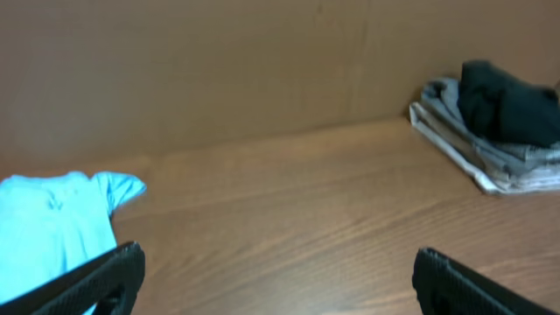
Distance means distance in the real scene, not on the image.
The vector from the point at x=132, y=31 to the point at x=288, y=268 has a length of 41.0 cm.
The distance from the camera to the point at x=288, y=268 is 39.3 cm.
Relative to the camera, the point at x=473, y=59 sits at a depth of 65.5 cm.
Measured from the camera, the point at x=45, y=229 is 40.4 cm away.
